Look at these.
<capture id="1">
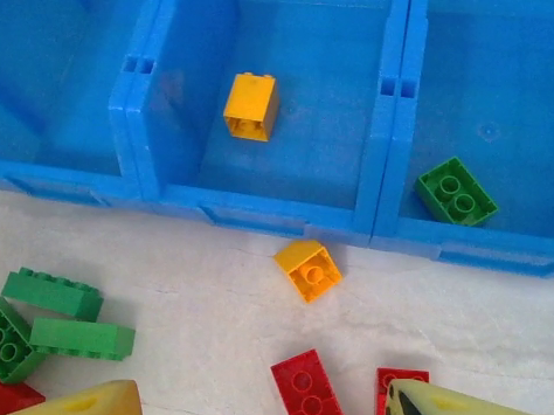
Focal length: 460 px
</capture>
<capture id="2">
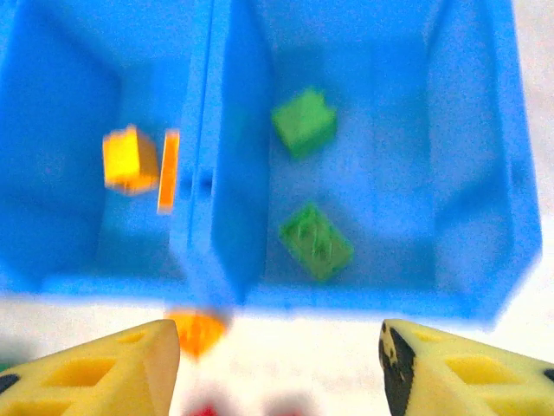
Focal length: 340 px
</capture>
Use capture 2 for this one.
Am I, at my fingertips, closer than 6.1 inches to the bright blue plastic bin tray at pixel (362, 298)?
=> Yes
